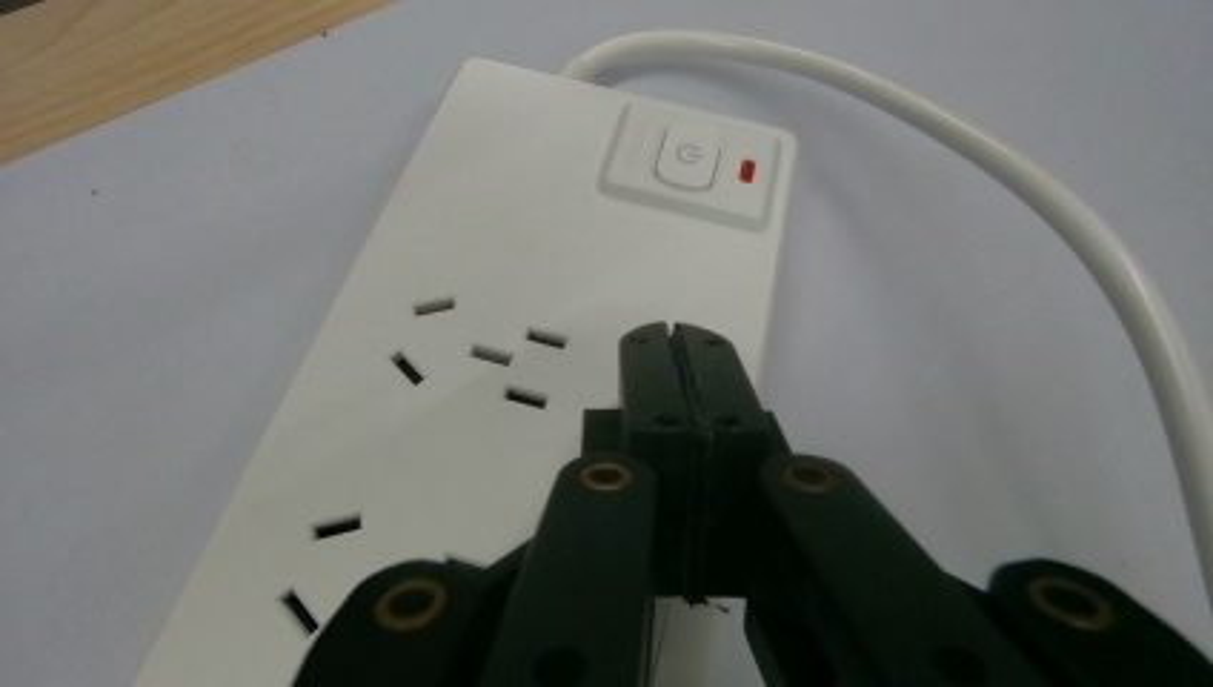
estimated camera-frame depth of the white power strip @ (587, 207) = 13 centimeters
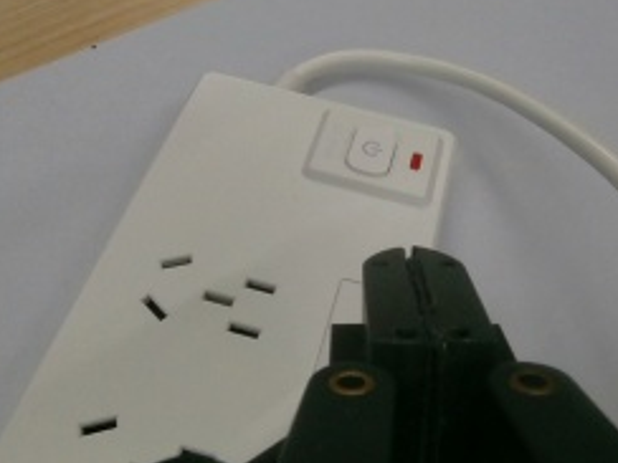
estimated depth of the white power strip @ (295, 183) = 16 centimeters
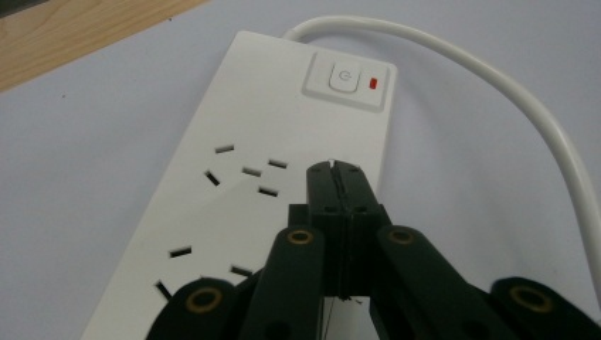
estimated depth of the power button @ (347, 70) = 15 centimeters
